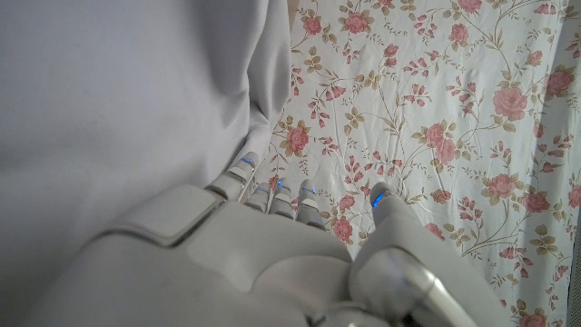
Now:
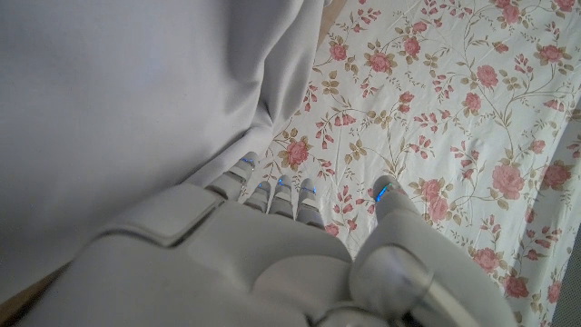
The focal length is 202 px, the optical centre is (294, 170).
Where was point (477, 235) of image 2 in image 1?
[489, 165]
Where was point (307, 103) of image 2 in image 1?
[294, 87]
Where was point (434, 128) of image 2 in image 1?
[425, 73]
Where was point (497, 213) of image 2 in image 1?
[505, 137]
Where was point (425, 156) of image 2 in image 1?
[422, 104]
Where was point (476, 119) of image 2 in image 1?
[466, 50]
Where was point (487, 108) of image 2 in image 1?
[476, 35]
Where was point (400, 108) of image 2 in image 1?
[387, 63]
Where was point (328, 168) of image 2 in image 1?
[330, 144]
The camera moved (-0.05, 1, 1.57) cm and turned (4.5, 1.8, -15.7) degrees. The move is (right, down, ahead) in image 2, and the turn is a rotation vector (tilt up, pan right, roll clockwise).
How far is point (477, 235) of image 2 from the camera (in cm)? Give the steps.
Match in image 1: (489, 165)
Lens distortion: small
With the camera's turn undone = (489, 165) rotated by (-4.5, -1.8, 15.7) degrees = (471, 232)
Shift in x = 471 - 477 = -6 px, too small to triangulate
Depth ≈ 51.6 cm
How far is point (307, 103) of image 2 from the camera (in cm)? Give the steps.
Match in image 1: (294, 87)
Lens distortion: small, but non-square pixels can throw off triangulation
Depth ≈ 53.6 cm
